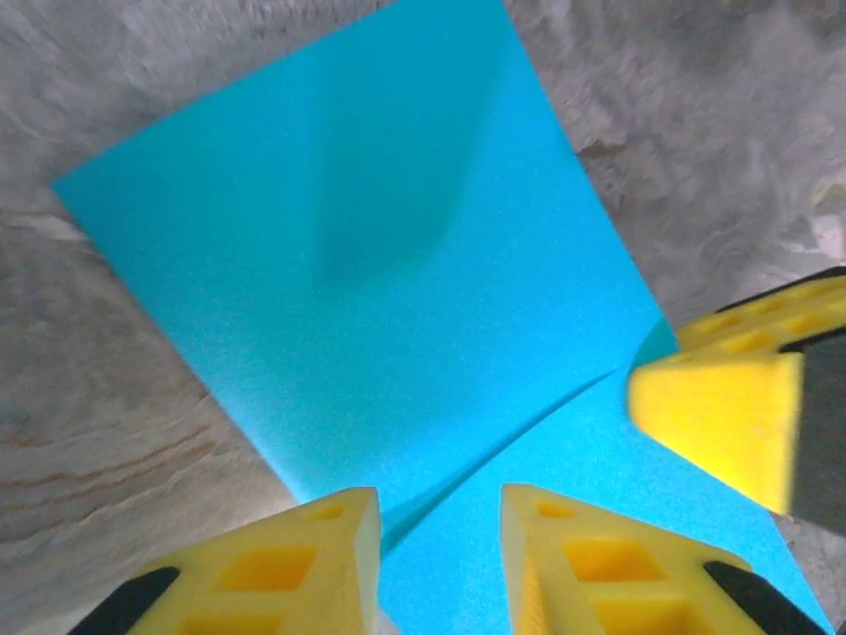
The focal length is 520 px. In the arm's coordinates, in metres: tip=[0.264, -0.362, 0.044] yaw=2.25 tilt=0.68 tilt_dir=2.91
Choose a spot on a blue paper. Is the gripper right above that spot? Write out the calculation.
Blue paper: pixel (368, 238)
Going straight down, the gripper lands at: (374, 471)
Error right in the picture ≈ -0.002 m
Error up in the picture ≈ 0.052 m
Picture right, in the arm's axes = (cos(yaw), sin(yaw)) = (cos(2.25), sin(2.25)) = (-0.628, 0.778)
Picture up, in the arm's axes = (-sin(yaw), cos(yaw)) = (-0.778, -0.628)
Move = error right × picture right + error up × picture up = -0.002 × (-0.628, 0.778) + 0.052 × (-0.778, -0.628) = (-0.039, -0.034) m
Target = tip + move = (0.264, -0.362) + (-0.039, -0.034) = (0.225, -0.396) m
Length of the move = √((-0.039)² + (-0.034)²) = 0.052 m
Lined up (within 0.02 m)? 0.052 ≥ 0.02, so no
